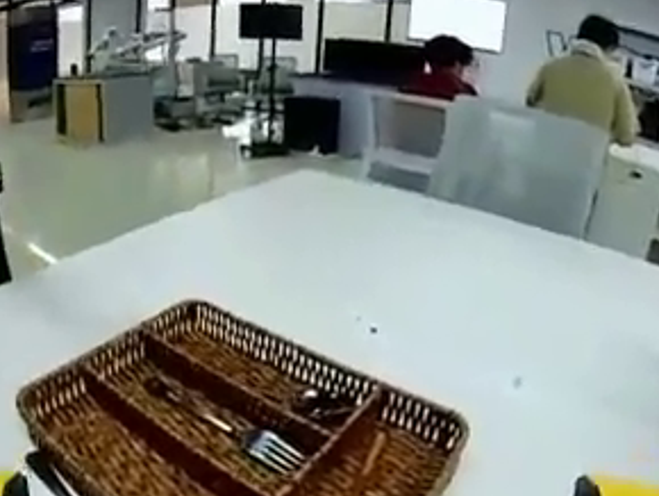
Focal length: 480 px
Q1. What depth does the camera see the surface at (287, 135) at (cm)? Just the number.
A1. 490.2

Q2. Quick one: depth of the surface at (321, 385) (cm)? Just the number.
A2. 48.7

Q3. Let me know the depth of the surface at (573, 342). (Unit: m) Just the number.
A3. 0.610

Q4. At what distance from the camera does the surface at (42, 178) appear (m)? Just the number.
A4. 3.894

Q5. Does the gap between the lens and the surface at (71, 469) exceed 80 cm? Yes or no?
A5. No

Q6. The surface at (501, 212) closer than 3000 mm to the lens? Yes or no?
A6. Yes

